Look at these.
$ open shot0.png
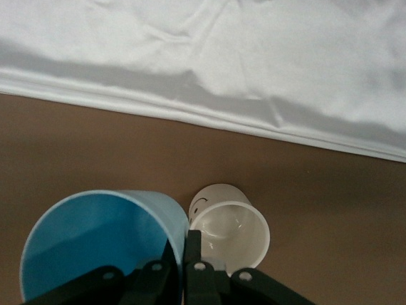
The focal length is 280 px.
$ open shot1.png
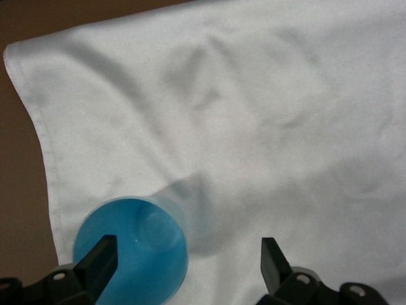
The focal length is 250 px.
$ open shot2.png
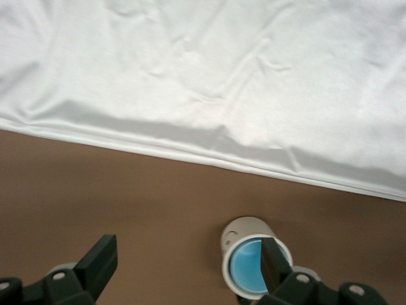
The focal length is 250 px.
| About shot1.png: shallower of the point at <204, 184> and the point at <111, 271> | the point at <111, 271> |
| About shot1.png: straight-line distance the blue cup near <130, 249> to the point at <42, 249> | 9.6 cm |
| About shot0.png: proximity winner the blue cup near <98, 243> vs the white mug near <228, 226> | the blue cup |
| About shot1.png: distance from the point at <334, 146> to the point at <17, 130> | 32.2 cm |
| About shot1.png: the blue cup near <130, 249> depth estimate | 22.6 cm |
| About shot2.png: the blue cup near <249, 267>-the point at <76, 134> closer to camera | the blue cup near <249, 267> |
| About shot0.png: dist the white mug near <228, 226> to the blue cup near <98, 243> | 24.1 cm |
